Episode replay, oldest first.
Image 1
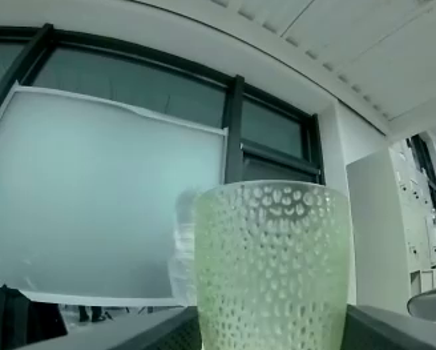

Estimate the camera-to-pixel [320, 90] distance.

I'd say 1.75 m.

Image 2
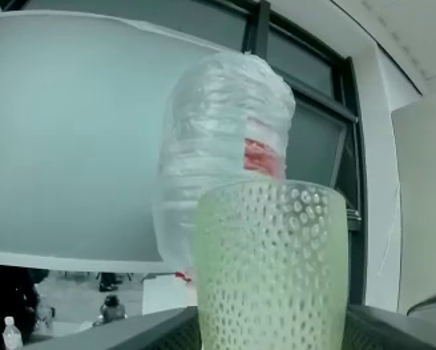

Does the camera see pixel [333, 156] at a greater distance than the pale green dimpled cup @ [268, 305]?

Yes.

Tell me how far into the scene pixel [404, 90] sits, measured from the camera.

Looks like 1.36 m.

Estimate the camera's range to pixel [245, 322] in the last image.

It's about 0.06 m away.

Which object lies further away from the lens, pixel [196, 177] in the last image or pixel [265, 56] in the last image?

The more distant is pixel [265, 56] in the last image.

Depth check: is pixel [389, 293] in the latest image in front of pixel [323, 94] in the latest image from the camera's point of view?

Yes.

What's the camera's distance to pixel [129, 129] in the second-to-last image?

Close to 1.34 m.

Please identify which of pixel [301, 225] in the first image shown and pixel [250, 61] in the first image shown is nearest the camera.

pixel [301, 225] in the first image shown

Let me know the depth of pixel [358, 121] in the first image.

Approximately 1.88 m.

